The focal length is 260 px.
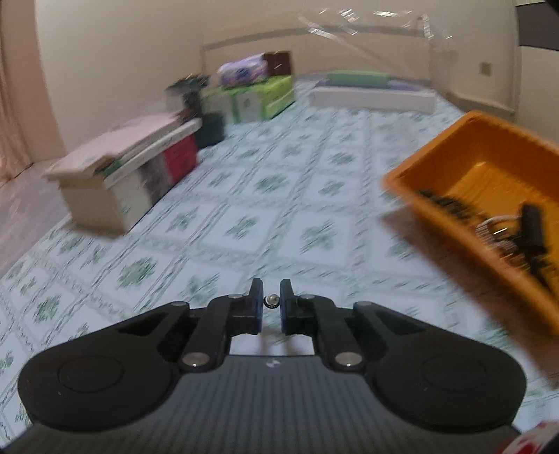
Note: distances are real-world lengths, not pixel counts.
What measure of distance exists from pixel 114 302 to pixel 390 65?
1662 millimetres

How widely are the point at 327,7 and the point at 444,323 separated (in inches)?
67.94

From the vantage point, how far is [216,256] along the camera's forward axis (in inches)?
9.85

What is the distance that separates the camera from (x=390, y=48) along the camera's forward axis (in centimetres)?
117.2

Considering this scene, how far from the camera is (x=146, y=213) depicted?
34.4cm

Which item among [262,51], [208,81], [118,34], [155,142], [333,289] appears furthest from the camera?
[262,51]

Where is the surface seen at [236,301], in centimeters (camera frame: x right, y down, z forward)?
(-1.5, 3.3, 10.3)

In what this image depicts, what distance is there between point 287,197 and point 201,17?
1.918 m

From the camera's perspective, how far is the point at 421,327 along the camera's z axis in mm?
69

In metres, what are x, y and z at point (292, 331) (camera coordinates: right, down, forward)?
(0.007, 0.043, 0.096)

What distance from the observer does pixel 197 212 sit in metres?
0.320

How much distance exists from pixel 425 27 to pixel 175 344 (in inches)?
69.91

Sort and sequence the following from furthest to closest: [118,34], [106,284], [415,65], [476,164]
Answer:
1. [415,65]
2. [118,34]
3. [476,164]
4. [106,284]

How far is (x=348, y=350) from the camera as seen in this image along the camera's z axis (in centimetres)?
6.3

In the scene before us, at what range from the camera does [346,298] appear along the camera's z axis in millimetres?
190

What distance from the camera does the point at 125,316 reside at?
19.5 centimetres

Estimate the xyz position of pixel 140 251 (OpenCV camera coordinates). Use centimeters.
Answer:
(-15.2, 3.4, 27.1)

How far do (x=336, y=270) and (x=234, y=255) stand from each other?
96 millimetres

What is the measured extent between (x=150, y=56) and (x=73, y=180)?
1321 mm

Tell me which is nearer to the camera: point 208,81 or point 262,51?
point 208,81

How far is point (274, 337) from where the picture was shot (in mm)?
172

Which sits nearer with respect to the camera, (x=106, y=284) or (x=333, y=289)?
(x=333, y=289)
